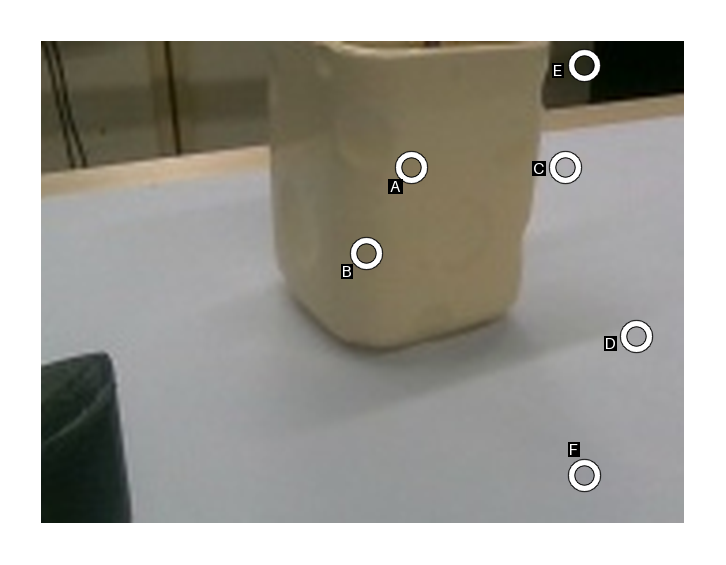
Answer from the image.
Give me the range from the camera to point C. around 48.8 cm
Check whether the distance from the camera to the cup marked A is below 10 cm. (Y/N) N
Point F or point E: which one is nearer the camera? point F
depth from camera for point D around 31.8 cm
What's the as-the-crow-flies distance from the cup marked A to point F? around 11.1 cm
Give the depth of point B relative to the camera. around 27.8 cm
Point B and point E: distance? around 185.1 cm
